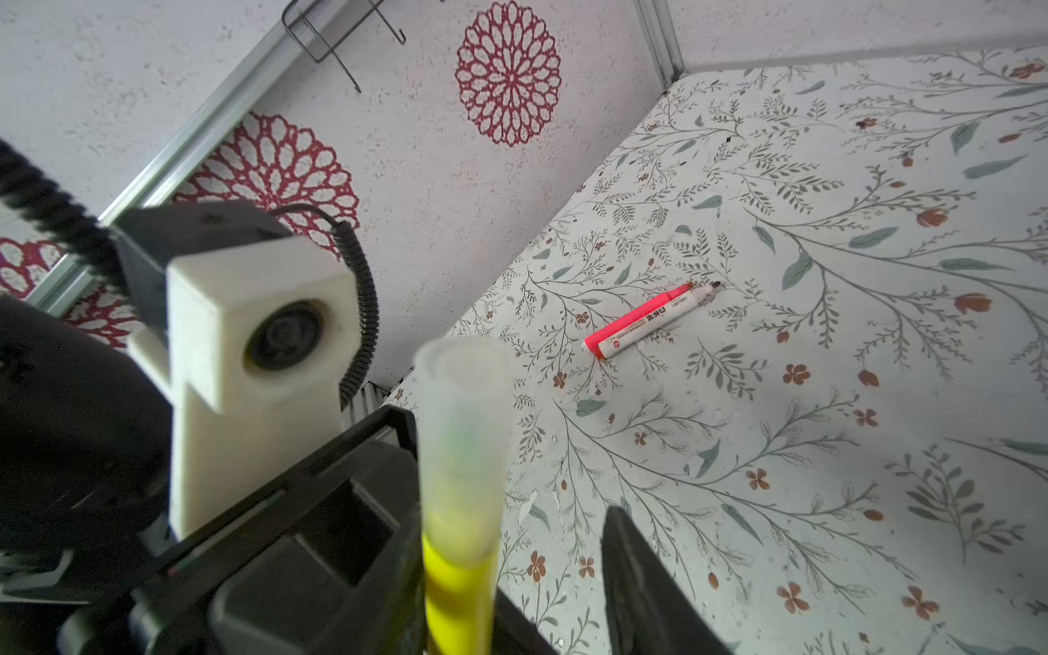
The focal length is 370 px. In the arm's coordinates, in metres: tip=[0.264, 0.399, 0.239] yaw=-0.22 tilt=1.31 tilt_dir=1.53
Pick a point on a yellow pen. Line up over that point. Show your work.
Yellow pen: at (459, 595)
Going straight down, the gripper lands at: (726, 629)
Error right in the image ≈ 0.003 m
Error up in the image ≈ -0.017 m (as if seen from straight overhead; perspective puts the point's pixel above the landing spot)
Image right, in the arm's axes = (cos(yaw), sin(yaw)) = (cos(-0.22), sin(-0.22)) = (0.976, -0.218)
Image up, in the arm's axes = (-sin(yaw), cos(yaw)) = (0.218, 0.976)
Move = error right × image right + error up × image up = 0.003 × (0.976, -0.218) + (-0.017) × (0.218, 0.976) = (-0.001, -0.017) m
Goal = tip + move = (0.264, 0.399) + (-0.001, -0.017) = (0.263, 0.382) m
Length of the move = √((-0.001)² + (-0.017)²) = 0.017 m
Lined up to begin with (within 0.02 m)? 0.017 < 0.02, so yes
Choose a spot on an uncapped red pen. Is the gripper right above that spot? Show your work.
Uncapped red pen: at (645, 321)
Going straight down, the gripper lands at: (726, 629)
Error right in the image ≈ 0.017 m (as if seen from straight overhead; perspective puts the point's pixel left of the landing spot)
Error up in the image ≈ 0.218 m
Image right, in the arm's axes = (cos(yaw), sin(yaw)) = (cos(-0.22), sin(-0.22)) = (0.976, -0.218)
Image up, in the arm's axes = (-sin(yaw), cos(yaw)) = (0.218, 0.976)
Move = error right × image right + error up × image up = 0.017 × (0.976, -0.218) + 0.218 × (0.218, 0.976) = (0.064, 0.209) m
Goal = tip + move = (0.264, 0.399) + (0.064, 0.209) = (0.328, 0.608) m
Length of the move = √(0.064² + 0.209²) = 0.219 m
Lined up (within 0.02 m)? 0.219 ≥ 0.02, so no
